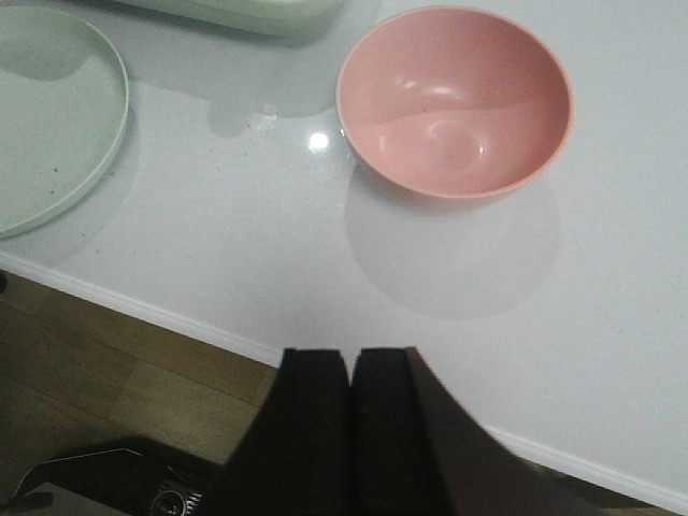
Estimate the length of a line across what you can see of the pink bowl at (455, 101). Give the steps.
Actual span ≈ 13.7 cm
Edges: (337, 102), (570, 102)
Apparent span = 570 - 337 = 233 px
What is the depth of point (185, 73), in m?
0.389
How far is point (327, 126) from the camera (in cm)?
37.4
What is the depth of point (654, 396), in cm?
29.8
